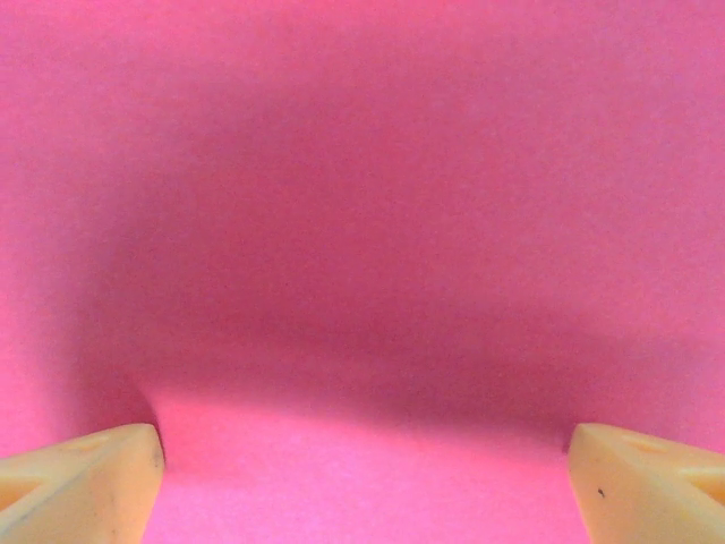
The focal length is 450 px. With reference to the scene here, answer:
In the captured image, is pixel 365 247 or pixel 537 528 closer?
pixel 365 247

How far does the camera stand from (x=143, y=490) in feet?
0.286

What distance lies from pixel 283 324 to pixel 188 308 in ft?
0.059

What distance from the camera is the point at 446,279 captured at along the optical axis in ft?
0.275

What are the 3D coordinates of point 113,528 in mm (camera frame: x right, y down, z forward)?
(-44, 44, 78)

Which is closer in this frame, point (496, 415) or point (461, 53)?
point (461, 53)

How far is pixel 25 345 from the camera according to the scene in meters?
0.085

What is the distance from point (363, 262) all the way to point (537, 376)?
0.143ft

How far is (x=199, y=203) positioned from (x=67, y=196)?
0.075ft

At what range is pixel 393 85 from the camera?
0.239 ft

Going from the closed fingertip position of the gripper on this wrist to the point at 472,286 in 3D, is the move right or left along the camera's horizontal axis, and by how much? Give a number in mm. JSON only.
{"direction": "right", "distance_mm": 20}

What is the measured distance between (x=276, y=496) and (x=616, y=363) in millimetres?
78

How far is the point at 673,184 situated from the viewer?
0.079 meters

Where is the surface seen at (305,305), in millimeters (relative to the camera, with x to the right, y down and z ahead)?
(-11, 5, 84)

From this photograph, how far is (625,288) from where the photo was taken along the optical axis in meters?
0.085

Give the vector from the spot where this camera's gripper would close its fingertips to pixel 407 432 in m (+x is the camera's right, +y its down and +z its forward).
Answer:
(0.009, -0.002, 0.001)

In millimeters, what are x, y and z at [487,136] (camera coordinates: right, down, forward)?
(21, -24, 76)

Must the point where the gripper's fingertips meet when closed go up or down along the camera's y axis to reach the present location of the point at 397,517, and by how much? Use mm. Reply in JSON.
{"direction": "down", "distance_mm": 20}

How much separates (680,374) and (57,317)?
12.5 centimetres

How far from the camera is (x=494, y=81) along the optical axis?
73 mm

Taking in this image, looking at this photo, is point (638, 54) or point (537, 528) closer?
point (638, 54)

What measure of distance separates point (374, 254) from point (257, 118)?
31mm

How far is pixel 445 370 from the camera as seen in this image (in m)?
0.090

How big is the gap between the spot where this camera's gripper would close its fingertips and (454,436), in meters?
0.019

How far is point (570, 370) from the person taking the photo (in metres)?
0.091
